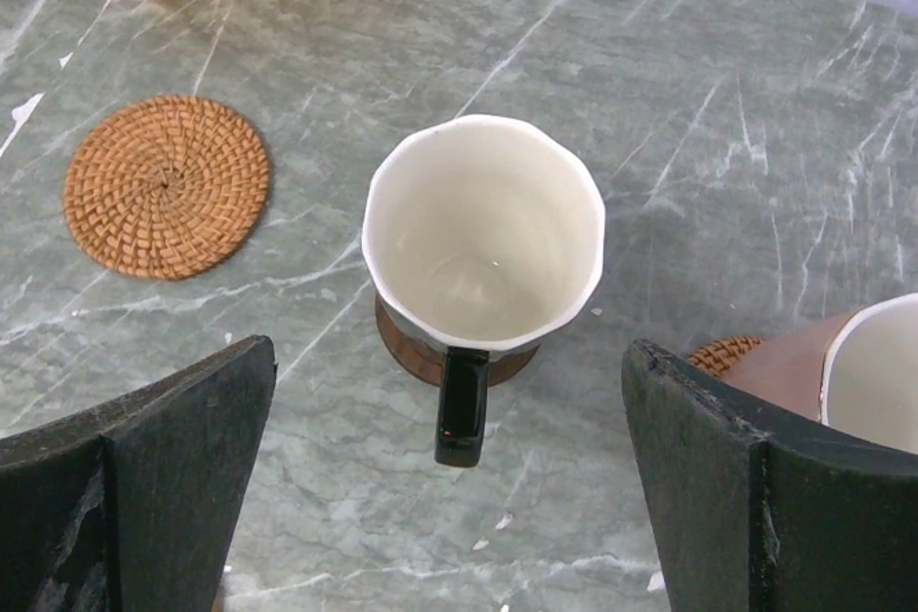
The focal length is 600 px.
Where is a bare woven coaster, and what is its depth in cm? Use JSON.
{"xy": [169, 166], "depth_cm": 32.2}
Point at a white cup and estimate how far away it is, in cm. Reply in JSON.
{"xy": [486, 210], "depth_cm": 26.6}
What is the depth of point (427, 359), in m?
0.30
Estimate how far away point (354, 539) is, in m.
0.28
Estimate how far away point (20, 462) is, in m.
0.07
